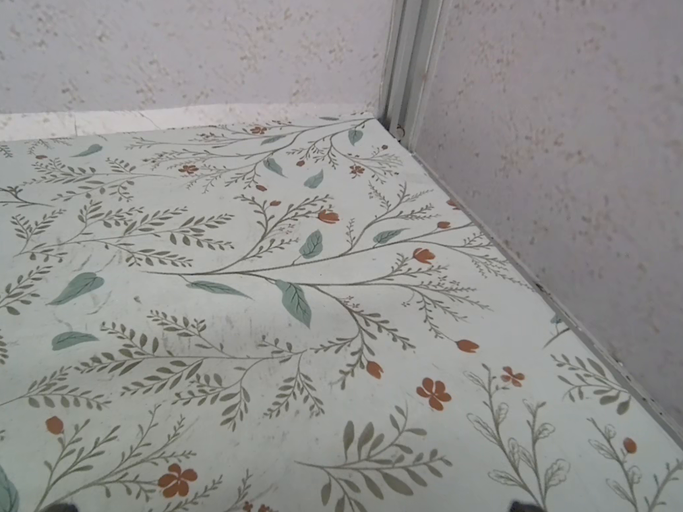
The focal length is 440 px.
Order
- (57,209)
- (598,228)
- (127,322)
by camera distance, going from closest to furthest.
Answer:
(127,322)
(57,209)
(598,228)

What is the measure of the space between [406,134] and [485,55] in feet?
0.416

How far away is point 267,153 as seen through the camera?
0.393 meters

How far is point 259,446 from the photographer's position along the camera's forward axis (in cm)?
19.3

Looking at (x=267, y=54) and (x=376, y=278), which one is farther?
(x=267, y=54)

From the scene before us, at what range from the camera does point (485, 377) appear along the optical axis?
23.8cm

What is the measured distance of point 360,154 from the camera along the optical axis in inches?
16.14

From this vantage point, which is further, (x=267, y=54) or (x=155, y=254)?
(x=267, y=54)

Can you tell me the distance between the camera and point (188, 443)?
0.618ft

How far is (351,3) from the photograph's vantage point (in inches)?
18.07

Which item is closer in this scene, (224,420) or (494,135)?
(224,420)

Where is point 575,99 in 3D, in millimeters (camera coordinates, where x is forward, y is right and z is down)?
(335, 162, -102)

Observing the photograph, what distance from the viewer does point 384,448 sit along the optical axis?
200 millimetres

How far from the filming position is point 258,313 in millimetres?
252

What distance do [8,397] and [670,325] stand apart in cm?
37.0

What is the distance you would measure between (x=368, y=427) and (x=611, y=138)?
0.243 meters

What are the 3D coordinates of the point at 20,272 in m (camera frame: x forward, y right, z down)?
(0.251, -0.197, 0.010)

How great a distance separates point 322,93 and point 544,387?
37.2 centimetres

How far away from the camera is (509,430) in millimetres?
217

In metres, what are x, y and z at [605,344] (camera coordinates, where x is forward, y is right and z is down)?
(0.332, 0.184, 0.060)

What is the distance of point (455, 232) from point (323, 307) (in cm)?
12.6

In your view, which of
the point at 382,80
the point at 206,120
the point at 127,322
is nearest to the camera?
the point at 127,322

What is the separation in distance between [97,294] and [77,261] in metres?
0.034
